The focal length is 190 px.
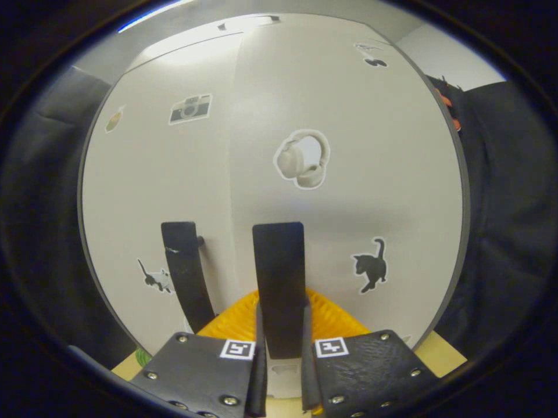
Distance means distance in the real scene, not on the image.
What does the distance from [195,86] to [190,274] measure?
0.707 ft

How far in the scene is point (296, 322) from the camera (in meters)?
0.11

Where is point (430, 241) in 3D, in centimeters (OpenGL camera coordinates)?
(15.7, -3.7, -14.2)

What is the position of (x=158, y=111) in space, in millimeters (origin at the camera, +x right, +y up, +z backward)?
(-139, 129, -152)

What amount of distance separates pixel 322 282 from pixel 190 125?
0.684 feet

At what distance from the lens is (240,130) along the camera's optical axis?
0.15 metres

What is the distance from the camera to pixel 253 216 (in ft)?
0.49

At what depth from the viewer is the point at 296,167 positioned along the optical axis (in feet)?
0.48

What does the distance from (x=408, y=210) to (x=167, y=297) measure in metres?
0.27

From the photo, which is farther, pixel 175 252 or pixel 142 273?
pixel 142 273

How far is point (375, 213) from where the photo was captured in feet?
0.47

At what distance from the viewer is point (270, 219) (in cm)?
14.9

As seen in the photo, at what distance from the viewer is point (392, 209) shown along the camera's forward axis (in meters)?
0.14

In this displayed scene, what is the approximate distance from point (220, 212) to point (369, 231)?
13.0 cm

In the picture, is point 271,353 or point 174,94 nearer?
point 271,353

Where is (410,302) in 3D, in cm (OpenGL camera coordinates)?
(14.8, -11.8, -14.3)

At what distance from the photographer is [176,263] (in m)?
0.12

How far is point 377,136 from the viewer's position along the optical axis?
5.55 inches

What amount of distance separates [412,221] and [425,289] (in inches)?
3.90

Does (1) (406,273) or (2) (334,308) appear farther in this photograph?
(1) (406,273)

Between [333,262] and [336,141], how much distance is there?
0.12 meters
